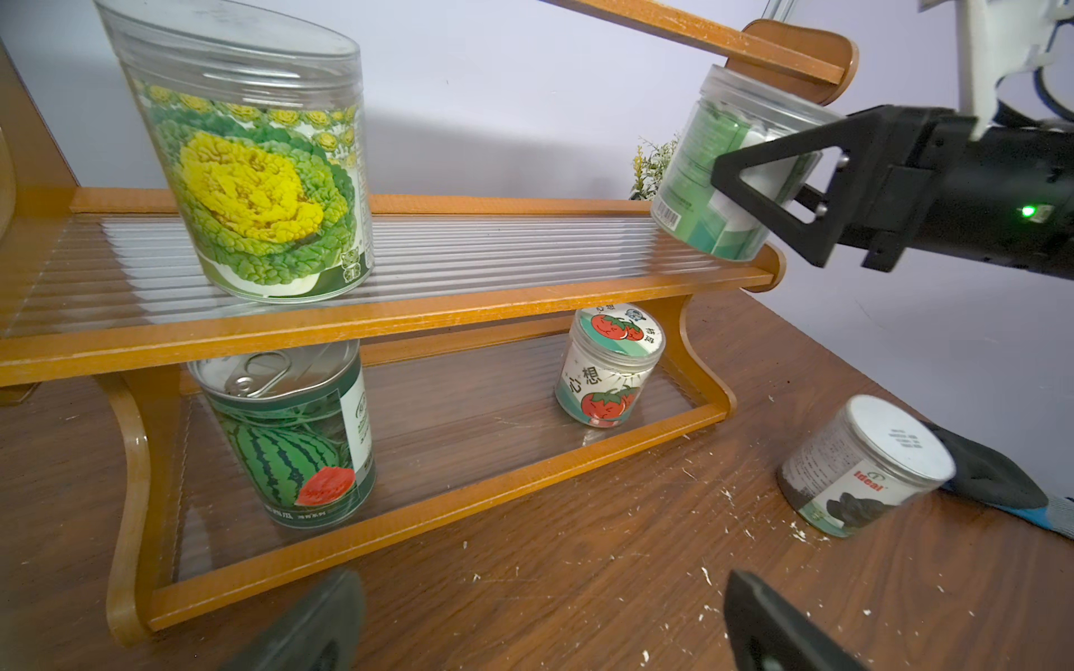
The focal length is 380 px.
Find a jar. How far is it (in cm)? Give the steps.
Location: (613, 339)
Edges: (566, 350), (648, 377)
Size in pixels = sqrt((648 - 566)**2 + (377 - 350)**2) = 86 px
Real size ~ 7.4 cm
Distance from the camera = focal length * real size / size in pixels = 380 * 7.4 / 86 = 32.7 cm
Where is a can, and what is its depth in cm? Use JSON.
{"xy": [288, 403], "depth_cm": 18.1}
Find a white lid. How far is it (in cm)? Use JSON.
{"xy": [881, 423], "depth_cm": 31.9}
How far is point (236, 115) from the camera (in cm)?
13.6
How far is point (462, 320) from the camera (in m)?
0.210
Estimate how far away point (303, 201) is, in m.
0.161
